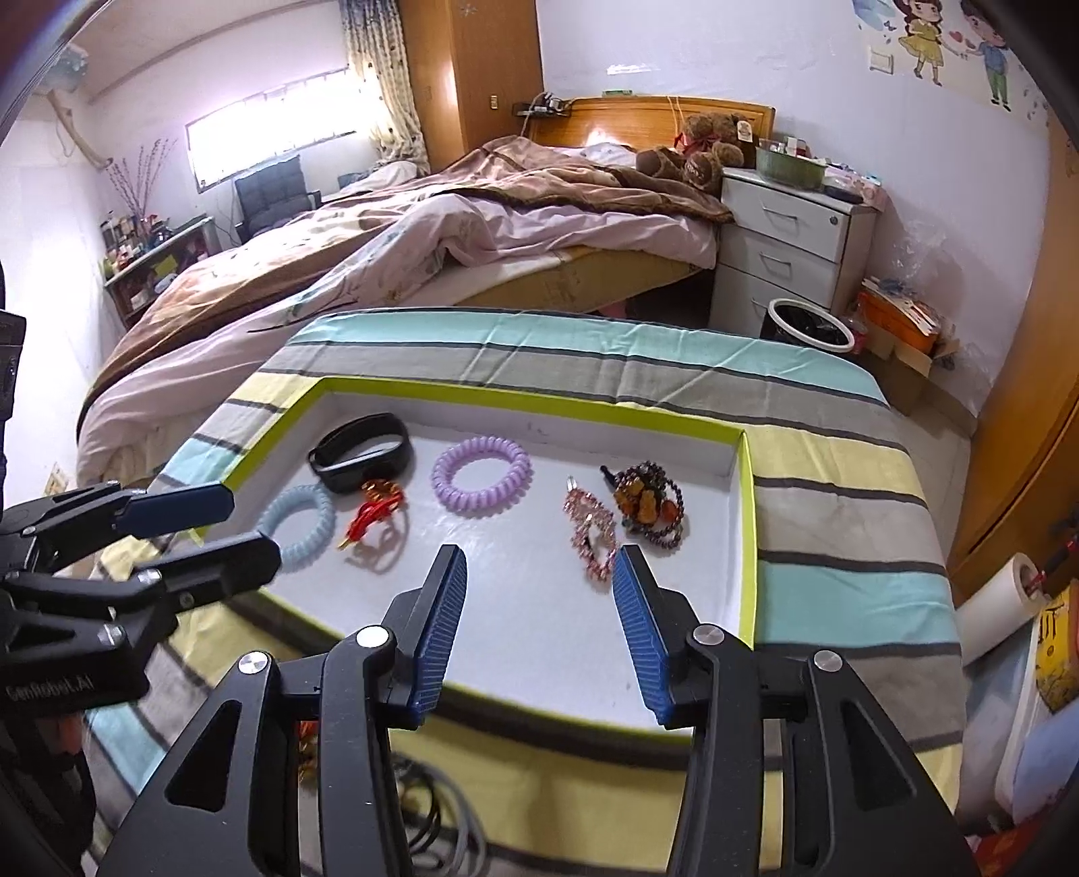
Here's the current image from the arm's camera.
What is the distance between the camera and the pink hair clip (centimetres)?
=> 19.4 centimetres
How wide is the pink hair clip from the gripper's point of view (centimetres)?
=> 2.2 centimetres
